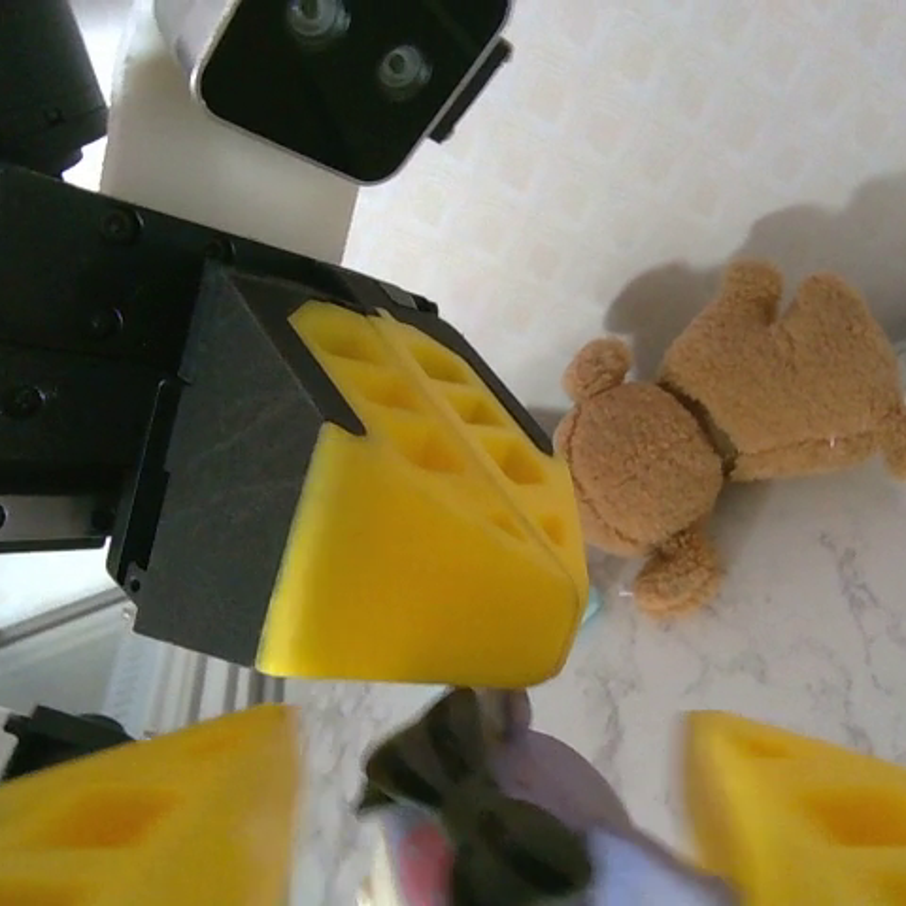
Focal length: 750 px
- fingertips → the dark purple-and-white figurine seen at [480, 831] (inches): 0.5
